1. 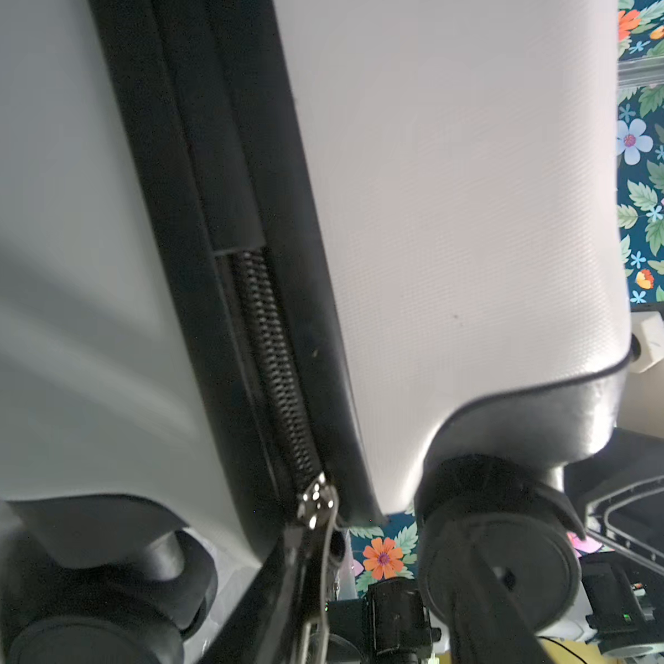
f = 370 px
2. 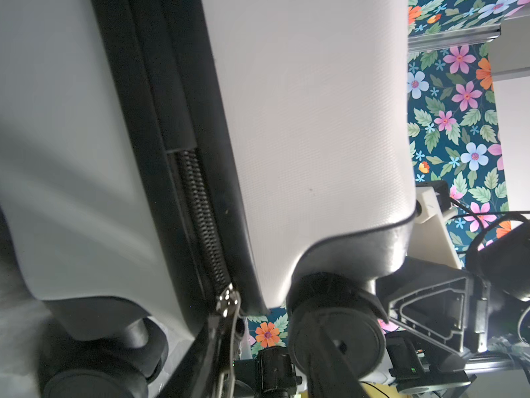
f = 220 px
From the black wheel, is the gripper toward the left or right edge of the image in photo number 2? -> Right.
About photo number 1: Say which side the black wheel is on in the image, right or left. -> Left.
